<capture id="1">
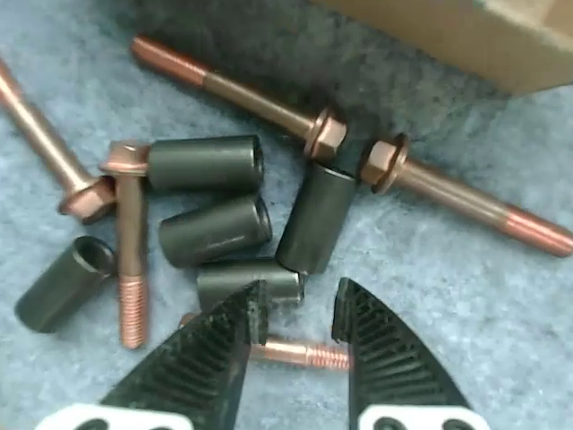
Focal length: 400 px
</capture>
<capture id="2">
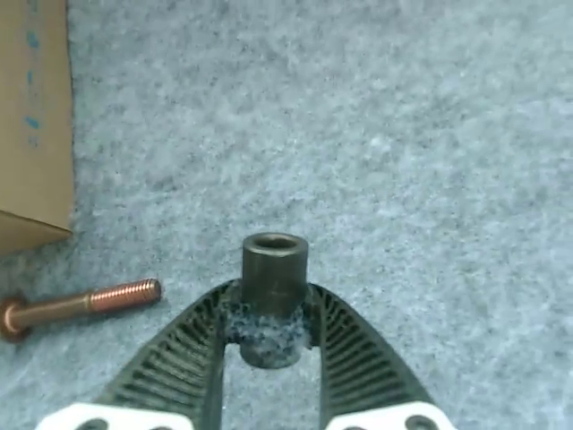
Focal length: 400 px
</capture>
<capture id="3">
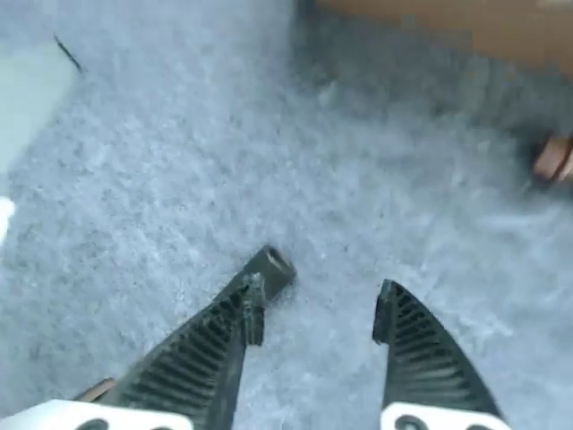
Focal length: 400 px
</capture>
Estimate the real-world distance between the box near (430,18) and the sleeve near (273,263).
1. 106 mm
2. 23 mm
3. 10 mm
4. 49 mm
1
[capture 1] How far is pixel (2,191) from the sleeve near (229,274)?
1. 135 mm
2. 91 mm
2
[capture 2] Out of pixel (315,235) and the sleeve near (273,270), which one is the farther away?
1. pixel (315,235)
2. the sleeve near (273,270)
1
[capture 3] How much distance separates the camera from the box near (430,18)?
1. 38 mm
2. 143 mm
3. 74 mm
2
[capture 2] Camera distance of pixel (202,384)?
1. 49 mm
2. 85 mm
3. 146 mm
2
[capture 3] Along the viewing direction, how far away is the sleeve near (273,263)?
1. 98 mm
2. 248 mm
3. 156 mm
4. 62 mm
3
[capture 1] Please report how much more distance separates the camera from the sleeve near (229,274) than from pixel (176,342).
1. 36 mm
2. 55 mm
1
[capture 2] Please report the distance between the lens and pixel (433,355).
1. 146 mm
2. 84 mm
1
